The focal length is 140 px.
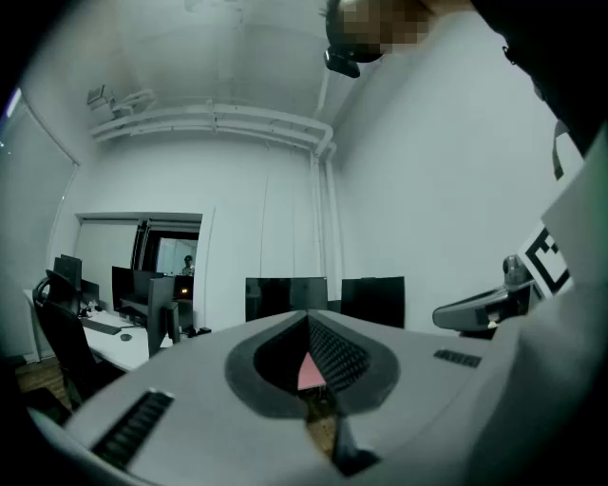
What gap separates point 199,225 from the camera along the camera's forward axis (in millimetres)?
1284

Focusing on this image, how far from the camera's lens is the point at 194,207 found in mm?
1146

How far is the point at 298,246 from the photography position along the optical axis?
1.397m

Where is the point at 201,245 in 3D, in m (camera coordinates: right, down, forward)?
(-0.900, 0.018, 1.090)

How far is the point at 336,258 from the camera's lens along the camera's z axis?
1.416 m

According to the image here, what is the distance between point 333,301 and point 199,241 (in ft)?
4.251

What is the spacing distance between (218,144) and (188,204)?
881mm

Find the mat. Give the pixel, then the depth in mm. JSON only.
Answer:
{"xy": [311, 370], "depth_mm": 554}

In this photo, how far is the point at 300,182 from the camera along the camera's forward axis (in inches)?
63.51

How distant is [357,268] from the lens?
146.1cm

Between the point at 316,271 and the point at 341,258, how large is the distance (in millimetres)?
308

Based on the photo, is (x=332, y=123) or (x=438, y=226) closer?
(x=438, y=226)

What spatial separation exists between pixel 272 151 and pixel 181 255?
1599mm

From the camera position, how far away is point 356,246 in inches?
59.39

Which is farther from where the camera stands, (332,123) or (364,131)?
(332,123)

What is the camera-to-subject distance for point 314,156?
1.704m

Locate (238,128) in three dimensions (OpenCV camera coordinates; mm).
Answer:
(-792, -1372, 1347)

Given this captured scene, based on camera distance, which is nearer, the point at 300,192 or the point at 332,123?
the point at 300,192
